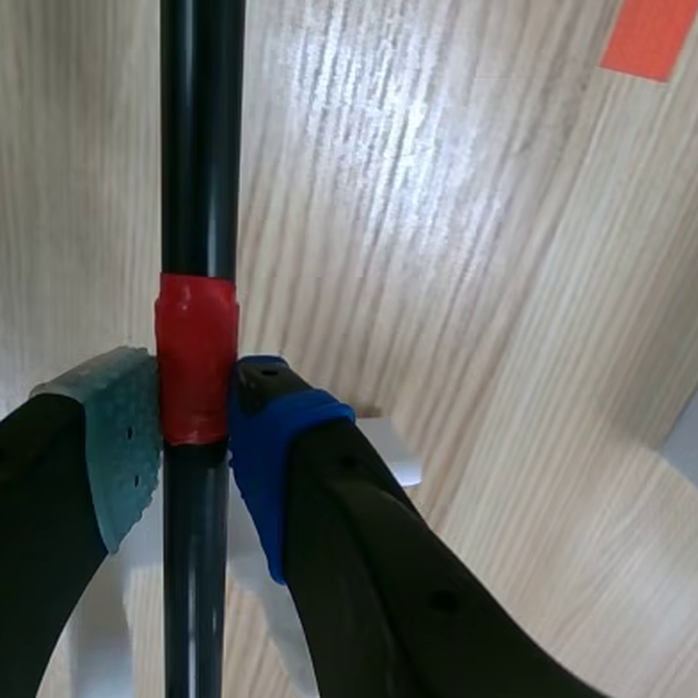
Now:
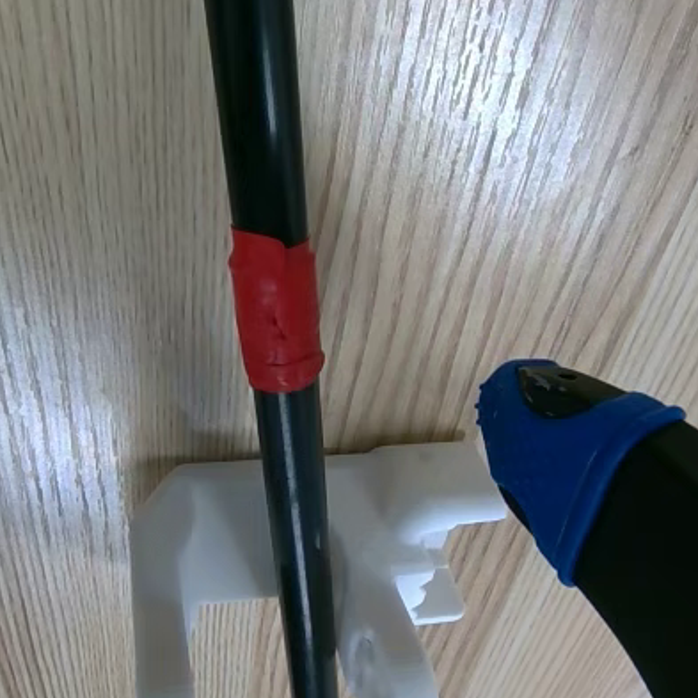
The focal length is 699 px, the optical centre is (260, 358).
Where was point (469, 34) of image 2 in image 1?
[384, 31]
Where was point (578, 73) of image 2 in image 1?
[475, 74]
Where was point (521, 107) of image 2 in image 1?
[428, 100]
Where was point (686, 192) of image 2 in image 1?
[568, 187]
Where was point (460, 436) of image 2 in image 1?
[377, 412]
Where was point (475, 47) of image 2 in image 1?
[388, 43]
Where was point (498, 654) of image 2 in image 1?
hidden
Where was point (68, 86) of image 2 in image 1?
[23, 50]
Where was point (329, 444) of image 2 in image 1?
hidden
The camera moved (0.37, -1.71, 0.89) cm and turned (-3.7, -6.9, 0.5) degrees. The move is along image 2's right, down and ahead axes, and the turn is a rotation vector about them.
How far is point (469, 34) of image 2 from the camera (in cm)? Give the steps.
Same point in image 1: (384, 31)
Lens distortion: small
With the camera's turn undone = (384, 31) rotated by (3.7, 6.9, -0.5) degrees = (476, -38)
Parallax in y = -38 - 34 = -72 px
Pixels from centre = -38 - 358 = -396 px
Depth = (focal length * move down - pixels from centre * move ahead) / parallax = (699 * (-1.71) - (-396) * 0.89) / (-72) = (-1195.29 - (-352.44)) / (-72) = -842.85 / (-72) = 11.7 cm
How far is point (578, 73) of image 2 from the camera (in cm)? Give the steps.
Same point in image 1: (475, 74)
Lens distortion: small
With the camera's turn undone = (475, 74) rotated by (3.7, 6.9, -0.5) degrees = (576, 3)
Parallax in y = 3 - 73 = -70 px
Pixels from centre = 3 - 358 = -355 px
Depth = (focal length * move down - pixels from centre * move ahead) / parallax = (699 * (-1.71) - (-355) * 0.89) / (-70) = (-1195.29 - (-315.95)) / (-70) = -879.34 / (-70) = 12.6 cm
